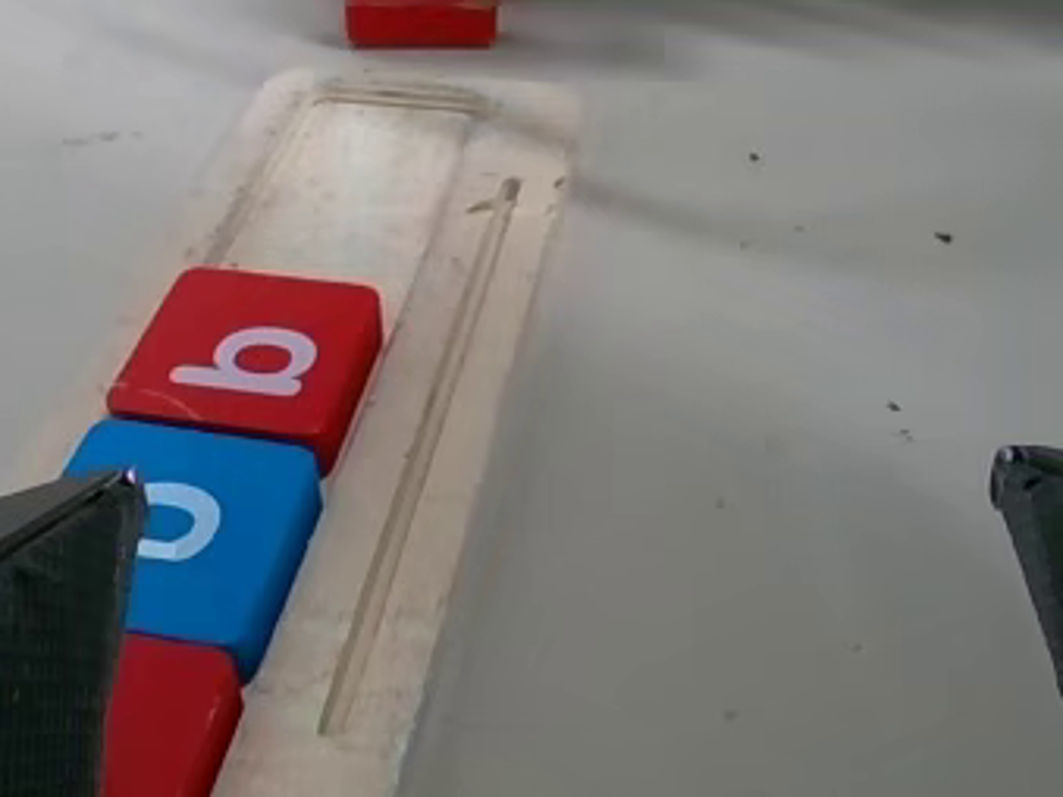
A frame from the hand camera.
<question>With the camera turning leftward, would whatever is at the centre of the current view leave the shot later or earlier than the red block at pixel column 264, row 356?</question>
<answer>earlier</answer>
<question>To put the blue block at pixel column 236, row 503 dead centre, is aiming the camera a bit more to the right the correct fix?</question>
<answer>no</answer>
